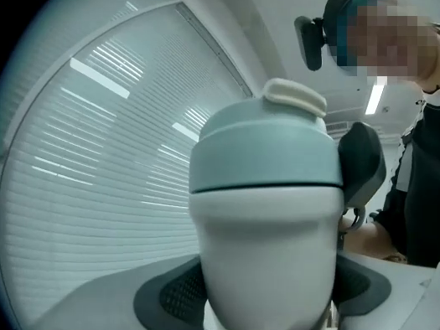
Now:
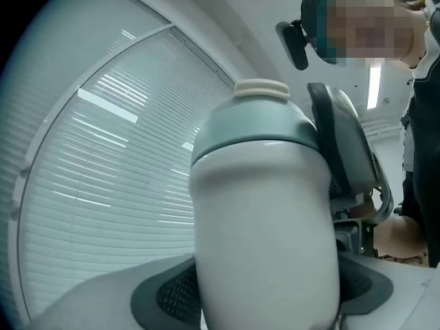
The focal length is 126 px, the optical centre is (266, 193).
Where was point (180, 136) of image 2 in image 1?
[171, 115]
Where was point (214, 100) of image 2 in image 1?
[213, 80]
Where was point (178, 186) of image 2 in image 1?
[165, 167]
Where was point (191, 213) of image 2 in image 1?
[176, 197]
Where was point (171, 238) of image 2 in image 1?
[153, 221]
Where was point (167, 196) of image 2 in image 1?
[152, 177]
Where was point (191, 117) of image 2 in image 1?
[186, 96]
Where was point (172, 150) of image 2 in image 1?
[161, 129]
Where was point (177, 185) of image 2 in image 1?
[163, 166]
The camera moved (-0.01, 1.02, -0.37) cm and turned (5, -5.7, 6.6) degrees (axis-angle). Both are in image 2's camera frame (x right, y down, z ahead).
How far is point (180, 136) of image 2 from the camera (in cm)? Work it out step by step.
Same point in image 1: (171, 115)
Lens distortion: too large to triangulate
Depth by eye ≈ 45.8 cm
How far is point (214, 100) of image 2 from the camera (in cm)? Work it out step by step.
Same point in image 1: (213, 80)
Lens distortion: too large to triangulate
Depth by eye ≈ 69.8 cm
